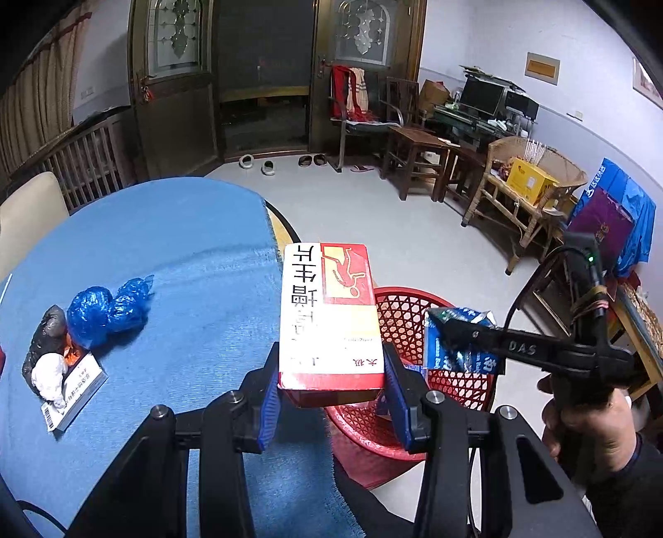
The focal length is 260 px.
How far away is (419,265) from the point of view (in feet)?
4.271

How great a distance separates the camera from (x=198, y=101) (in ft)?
4.965

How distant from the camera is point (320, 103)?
6.743ft

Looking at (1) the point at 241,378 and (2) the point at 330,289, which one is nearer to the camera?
(2) the point at 330,289

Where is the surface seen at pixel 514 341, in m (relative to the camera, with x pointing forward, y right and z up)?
(0.131, 0.121, -0.037)

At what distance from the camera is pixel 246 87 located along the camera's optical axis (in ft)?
5.916

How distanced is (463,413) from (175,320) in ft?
0.916

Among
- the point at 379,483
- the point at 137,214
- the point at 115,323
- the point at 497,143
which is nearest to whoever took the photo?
the point at 115,323

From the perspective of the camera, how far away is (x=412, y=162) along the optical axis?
1597mm

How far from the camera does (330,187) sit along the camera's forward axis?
1.873 metres

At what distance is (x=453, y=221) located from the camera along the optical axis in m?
1.675

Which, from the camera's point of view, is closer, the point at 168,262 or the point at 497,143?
the point at 168,262

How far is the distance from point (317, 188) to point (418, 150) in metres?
0.812

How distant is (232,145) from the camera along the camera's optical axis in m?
2.314

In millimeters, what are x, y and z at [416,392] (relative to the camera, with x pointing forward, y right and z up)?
(81, 31, -38)

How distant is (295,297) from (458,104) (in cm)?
284.4

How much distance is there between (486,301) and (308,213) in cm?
118.0

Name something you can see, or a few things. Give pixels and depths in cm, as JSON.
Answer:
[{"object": "carton", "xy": [330, 324], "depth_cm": 11.0}]
